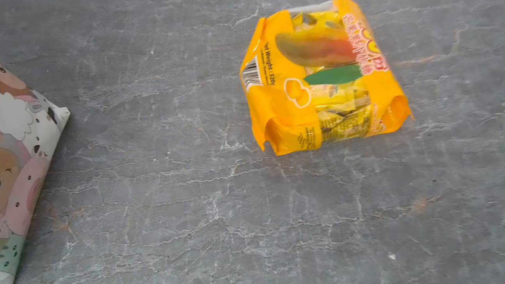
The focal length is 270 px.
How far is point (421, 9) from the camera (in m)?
0.370
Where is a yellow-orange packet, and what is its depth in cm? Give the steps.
Location: (324, 76)
Edge pixels: (244, 92), (385, 60)
Apparent size = √((385 - 244)² + (92 - 60)²) = 145 px
True size ≈ 13.3 cm
Depth = focal length × true size / apparent size = 270 × 13.3 / 145 = 24.8 cm
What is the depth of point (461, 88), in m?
0.318
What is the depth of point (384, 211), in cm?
26.4
